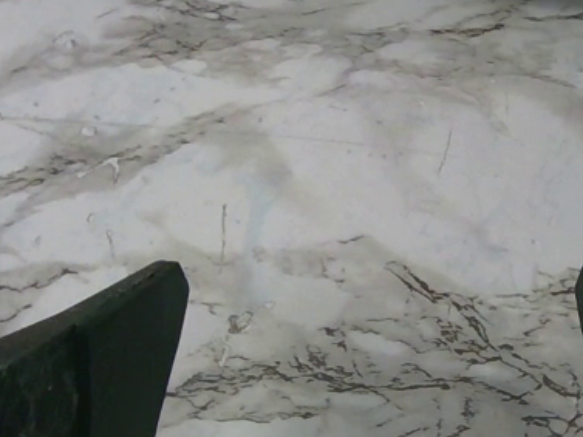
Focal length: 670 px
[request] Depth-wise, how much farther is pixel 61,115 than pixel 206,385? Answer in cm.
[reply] 6.5 cm.
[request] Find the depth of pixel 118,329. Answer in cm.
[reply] 12.2 cm.
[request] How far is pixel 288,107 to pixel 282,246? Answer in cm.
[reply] 6.0 cm.
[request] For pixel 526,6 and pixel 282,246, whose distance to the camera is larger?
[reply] Pixel 526,6.
